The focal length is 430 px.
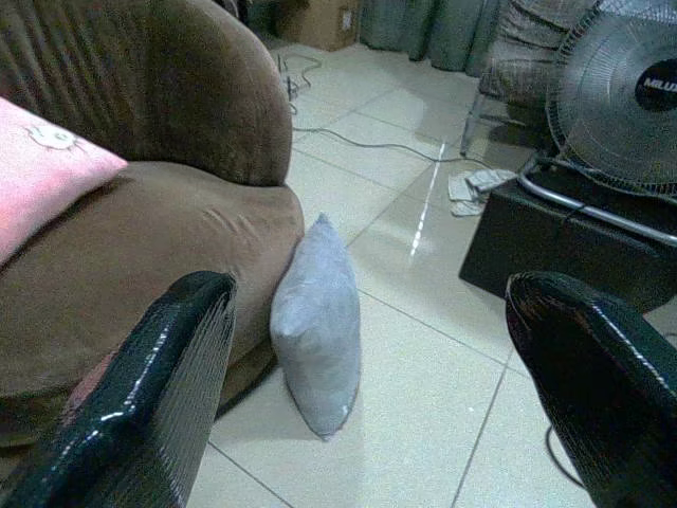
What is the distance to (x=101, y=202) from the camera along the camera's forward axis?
0.77m

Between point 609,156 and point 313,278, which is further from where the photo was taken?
point 609,156

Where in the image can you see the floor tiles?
[428, 202]

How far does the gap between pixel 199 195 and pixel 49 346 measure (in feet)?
1.24

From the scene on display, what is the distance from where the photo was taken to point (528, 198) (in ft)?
3.52

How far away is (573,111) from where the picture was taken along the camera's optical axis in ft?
3.30

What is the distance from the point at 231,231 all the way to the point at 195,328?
2.359ft

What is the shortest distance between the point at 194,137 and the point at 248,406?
58.1cm

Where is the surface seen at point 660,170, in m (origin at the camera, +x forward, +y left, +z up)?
(0.938, -0.704, 0.177)

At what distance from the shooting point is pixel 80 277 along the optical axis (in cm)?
63.5

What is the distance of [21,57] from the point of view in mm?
804

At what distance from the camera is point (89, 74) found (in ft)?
2.80

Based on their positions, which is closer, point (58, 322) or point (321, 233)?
point (58, 322)

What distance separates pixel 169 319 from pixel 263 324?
71.5 centimetres

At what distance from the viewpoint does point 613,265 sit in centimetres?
101.3

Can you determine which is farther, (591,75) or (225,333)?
(591,75)

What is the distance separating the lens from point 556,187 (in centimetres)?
107.9

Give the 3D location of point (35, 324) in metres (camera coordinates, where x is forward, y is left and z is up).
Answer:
(0.575, 0.400, -0.095)
